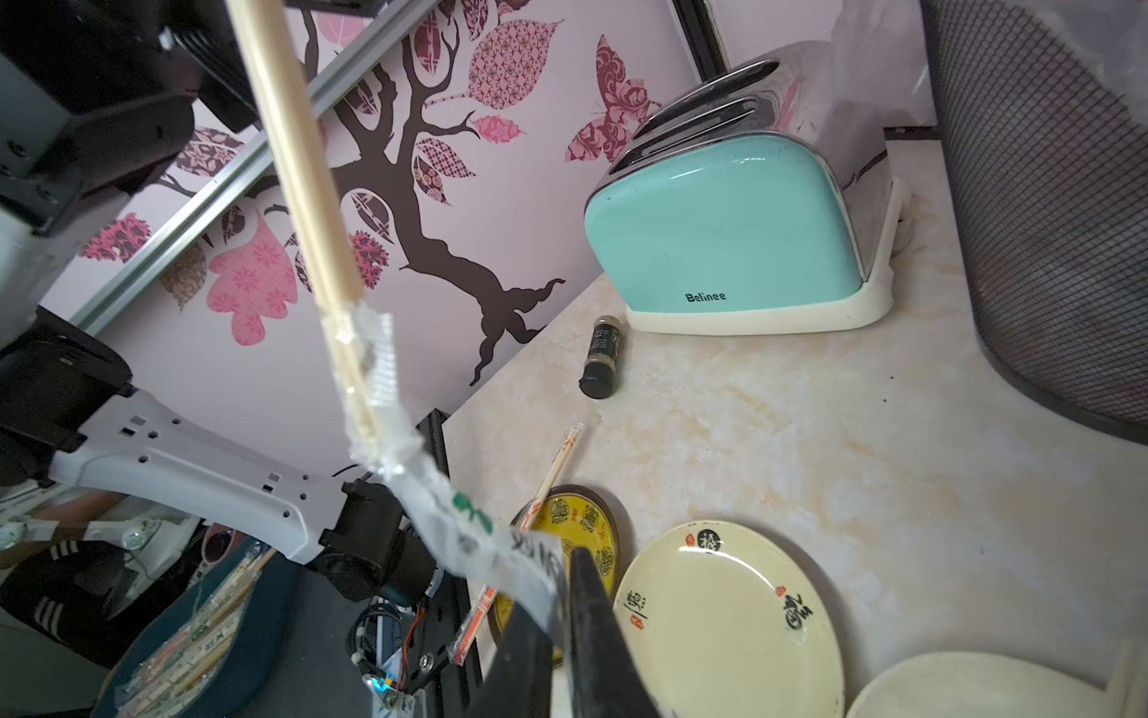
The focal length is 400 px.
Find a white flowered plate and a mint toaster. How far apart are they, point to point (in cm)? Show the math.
White flowered plate: at (719, 611), depth ≈ 29.0 cm
Mint toaster: at (743, 207), depth ≈ 32.8 cm
Offset in the image plane ≈ 28.6 cm
Depth offset = 32.8 − 29.0 = 3.8 cm
Total distance = √(offset in the image plane² + depth offset²) = √(28.6² + 3.8²) = 28.9 cm
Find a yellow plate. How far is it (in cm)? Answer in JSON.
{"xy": [576, 517], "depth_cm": 41.3}
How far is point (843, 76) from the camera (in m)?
0.241
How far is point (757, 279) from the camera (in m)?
0.368
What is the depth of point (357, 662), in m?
0.438
